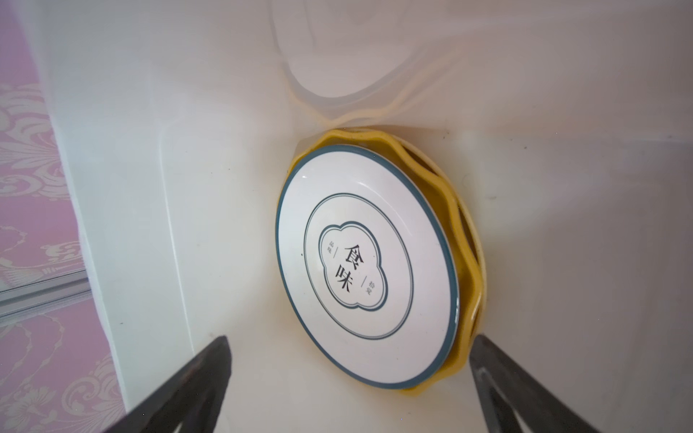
I'd like the distance from the camera to the yellow scalloped plate at column 463, row 262. Tell me briefly. Answer: 135 millimetres from the camera.
I'd like the distance from the camera to the white dark-rimmed plate at column 367, row 262. Tell me briefly. Answer: 190 millimetres from the camera.
I'd like the distance from the camera to point column 331, row 276. Tell me briefly. Answer: 221 millimetres from the camera.
